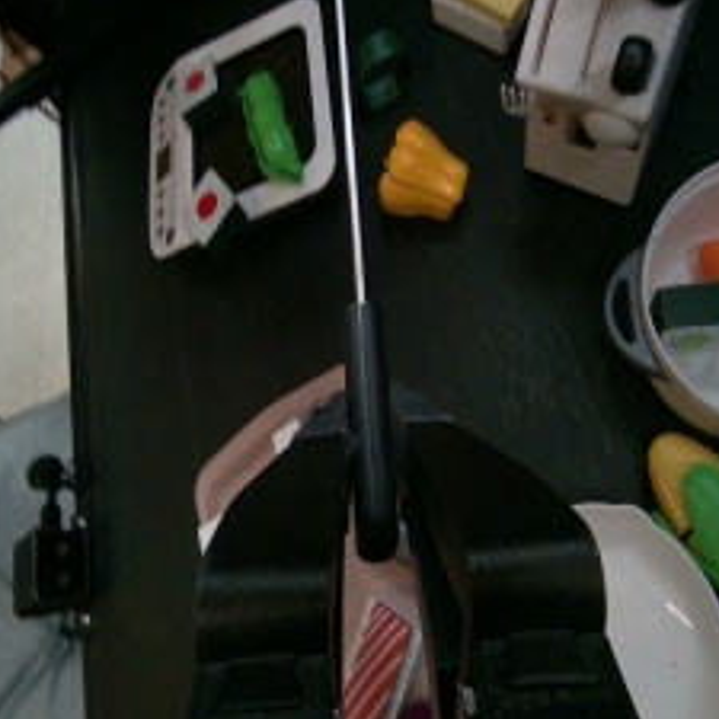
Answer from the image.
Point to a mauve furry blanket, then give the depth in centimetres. I can't find the mauve furry blanket in this picture.
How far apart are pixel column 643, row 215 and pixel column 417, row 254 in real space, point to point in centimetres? Taking depth into account, pixel column 643, row 215 and pixel column 417, row 254 are 15.6 cm apart.
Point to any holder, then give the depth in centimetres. column 611, row 59, 25.6 cm
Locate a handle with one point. column 362, row 423
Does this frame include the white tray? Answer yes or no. yes
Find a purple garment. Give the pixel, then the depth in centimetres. I don't see any purple garment in this image.
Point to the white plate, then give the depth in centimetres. column 656, row 599, 27.5 cm
